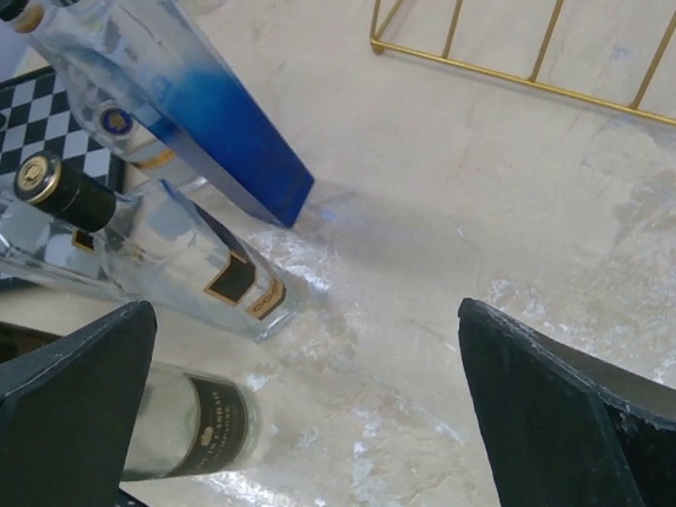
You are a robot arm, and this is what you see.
<question>I want to know how far the spot at (480,191) is from the camera. Give it in centimetres.</question>
<answer>around 47.4 centimeters</answer>
<question>What's the distance to the spot at (143,67) from the camera position, in centimetres?</question>
<answer>around 31.2 centimeters</answer>
<question>Tell me the distance from the camera to the spot at (48,261). Give it in centimetres.</question>
<answer>around 39.9 centimeters</answer>
<question>Is the spot at (634,123) further back in the scene than the spot at (71,30)? Answer yes or no.</question>
<answer>yes</answer>
<question>What's the depth of the spot at (532,148) in this frame, in centimetres?</question>
<answer>around 47.3 centimeters</answer>
